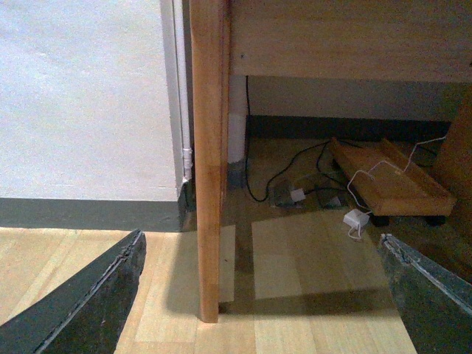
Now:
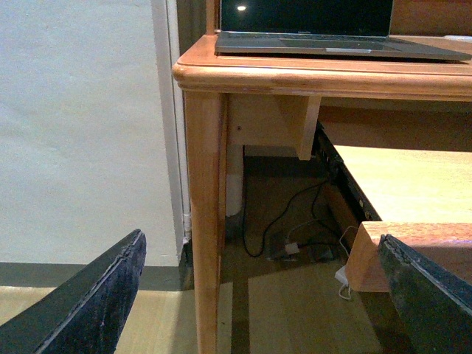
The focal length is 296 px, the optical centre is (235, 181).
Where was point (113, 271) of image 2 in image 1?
on the gripper
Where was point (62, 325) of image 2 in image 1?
on the gripper
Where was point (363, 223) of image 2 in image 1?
moved
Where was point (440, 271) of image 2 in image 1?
on the gripper
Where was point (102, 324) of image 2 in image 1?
on the gripper
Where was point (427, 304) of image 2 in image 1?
on the gripper
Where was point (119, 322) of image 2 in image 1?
on the gripper
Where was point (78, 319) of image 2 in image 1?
on the gripper
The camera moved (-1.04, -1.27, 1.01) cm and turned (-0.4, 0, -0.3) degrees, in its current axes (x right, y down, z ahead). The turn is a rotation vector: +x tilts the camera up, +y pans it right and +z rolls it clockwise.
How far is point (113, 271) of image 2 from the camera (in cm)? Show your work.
Same point in image 1: it moves with the camera, so can't triangulate
Estimated depth ≈ 7.8 cm
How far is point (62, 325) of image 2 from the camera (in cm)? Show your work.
Same point in image 1: it moves with the camera, so can't triangulate
Estimated depth ≈ 6.0 cm
